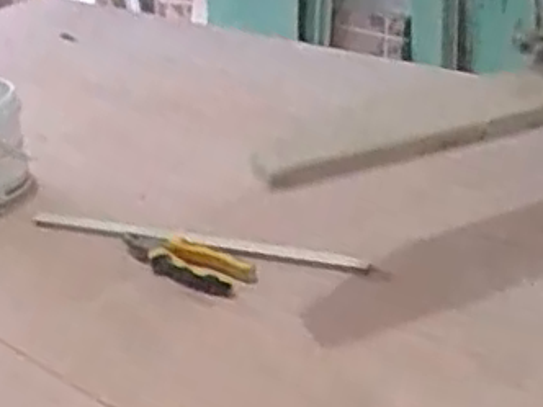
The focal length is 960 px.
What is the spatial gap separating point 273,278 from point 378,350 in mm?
183

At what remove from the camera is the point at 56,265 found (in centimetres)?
120.6

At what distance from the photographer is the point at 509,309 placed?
995 millimetres

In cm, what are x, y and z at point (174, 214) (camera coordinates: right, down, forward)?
(-12.3, 1.4, 124.3)

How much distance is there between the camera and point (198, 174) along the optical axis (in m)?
1.34

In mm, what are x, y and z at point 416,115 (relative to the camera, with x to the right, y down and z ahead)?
(203, -124, 1326)

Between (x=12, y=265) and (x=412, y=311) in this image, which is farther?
(x=12, y=265)

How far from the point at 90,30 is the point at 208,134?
624 millimetres

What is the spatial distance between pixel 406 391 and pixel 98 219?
20.32 inches

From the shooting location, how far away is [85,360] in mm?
1017

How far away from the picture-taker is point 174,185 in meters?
1.33

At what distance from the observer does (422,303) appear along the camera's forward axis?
3.378 feet

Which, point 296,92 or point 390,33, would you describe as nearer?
point 296,92

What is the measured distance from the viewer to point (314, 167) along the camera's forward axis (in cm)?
96.8

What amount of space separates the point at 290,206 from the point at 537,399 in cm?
48.0

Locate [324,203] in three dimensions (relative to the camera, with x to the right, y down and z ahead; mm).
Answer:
(70, 0, 1252)

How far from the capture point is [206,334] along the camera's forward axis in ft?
3.38

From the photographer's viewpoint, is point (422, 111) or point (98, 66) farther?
point (98, 66)

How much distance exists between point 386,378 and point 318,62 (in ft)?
2.70

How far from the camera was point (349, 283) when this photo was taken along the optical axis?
1072 mm

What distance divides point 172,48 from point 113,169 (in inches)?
18.19

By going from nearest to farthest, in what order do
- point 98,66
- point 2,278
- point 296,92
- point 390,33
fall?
point 2,278
point 296,92
point 98,66
point 390,33

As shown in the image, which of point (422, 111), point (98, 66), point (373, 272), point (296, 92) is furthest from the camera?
point (98, 66)
